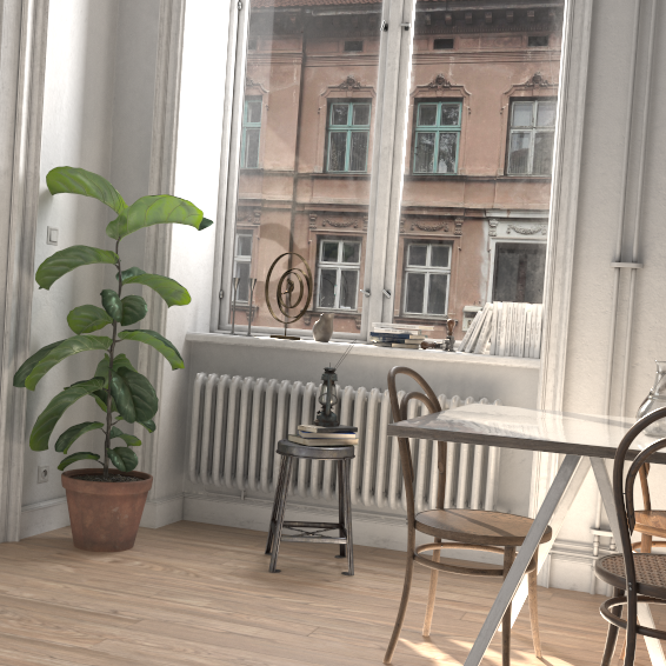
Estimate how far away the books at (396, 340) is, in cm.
495.0
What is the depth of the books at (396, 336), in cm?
494.8
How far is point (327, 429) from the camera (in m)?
4.477
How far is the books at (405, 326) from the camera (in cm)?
494.7
